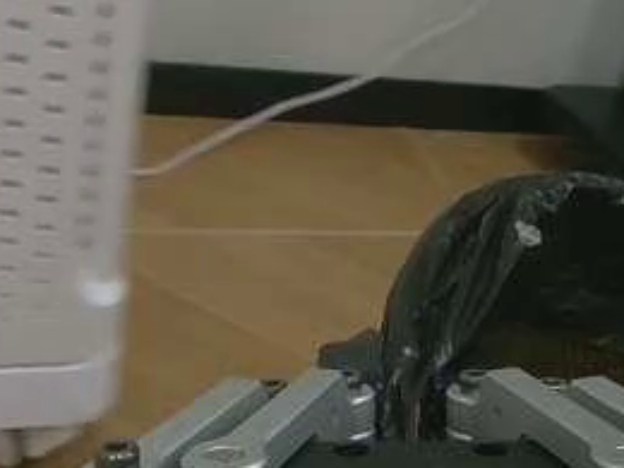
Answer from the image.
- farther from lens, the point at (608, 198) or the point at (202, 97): the point at (202, 97)
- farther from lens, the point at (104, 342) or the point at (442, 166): the point at (442, 166)
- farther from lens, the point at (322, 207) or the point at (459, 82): the point at (459, 82)
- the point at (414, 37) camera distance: 1060 millimetres
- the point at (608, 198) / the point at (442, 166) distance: 805 millimetres
